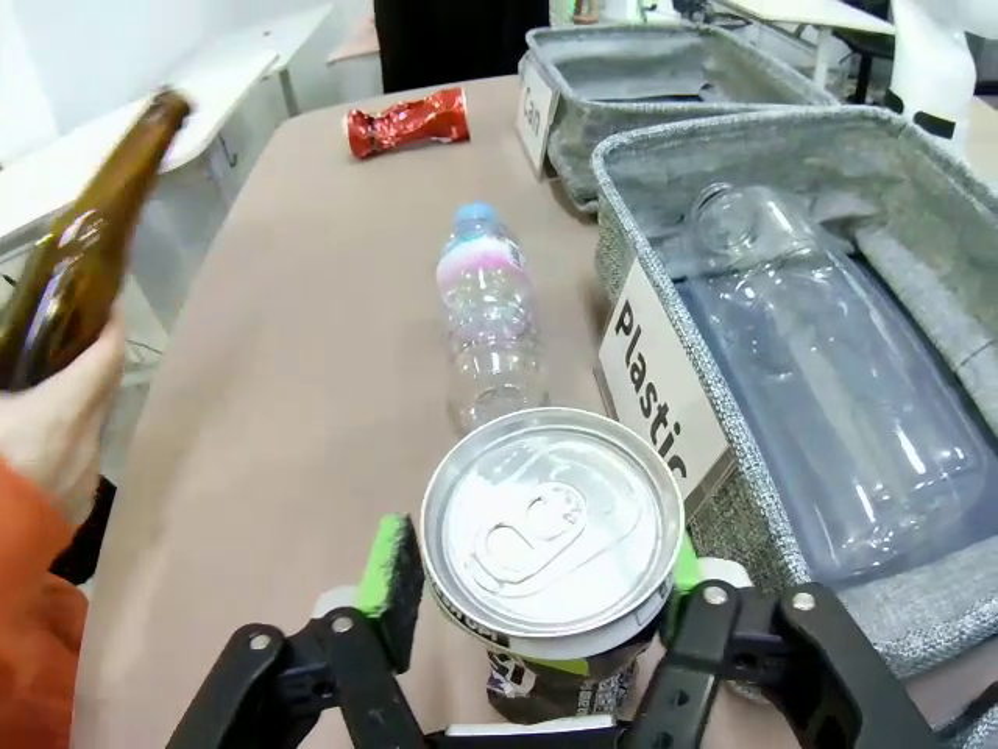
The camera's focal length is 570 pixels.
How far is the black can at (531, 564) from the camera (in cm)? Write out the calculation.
True size ≈ 4.9 cm
Opposite edges: (424, 564), (672, 564)
Apparent size = 672 − 424 = 248 px
Depth = focal length × true size / apparent size = 570 × 4.9 / 248 = 11.3 cm
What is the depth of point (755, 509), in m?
0.15
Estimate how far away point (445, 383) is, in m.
0.31
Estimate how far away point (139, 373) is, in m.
1.68
